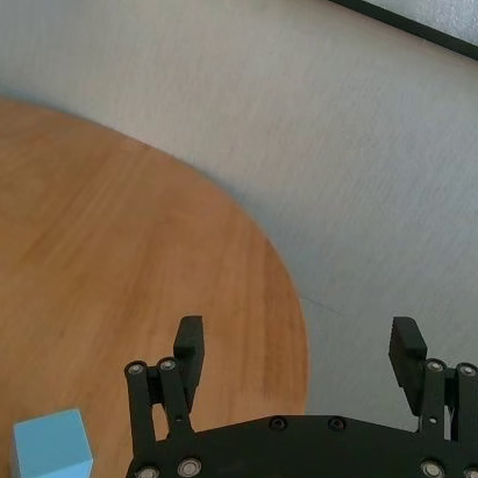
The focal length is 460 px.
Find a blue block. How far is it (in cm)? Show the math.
Position in the image: (51, 455)
Opposite edges: (14, 447), (88, 447)
Span in pixels = 88 - 14 = 74 px
Physical span ≈ 3.2 cm
Depth = focal length * physical span / span in pixels = 460 * 3.2 / 74 = 19.9 cm
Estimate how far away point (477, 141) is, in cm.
49.0
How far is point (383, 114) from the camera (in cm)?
50.4
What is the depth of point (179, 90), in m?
0.556
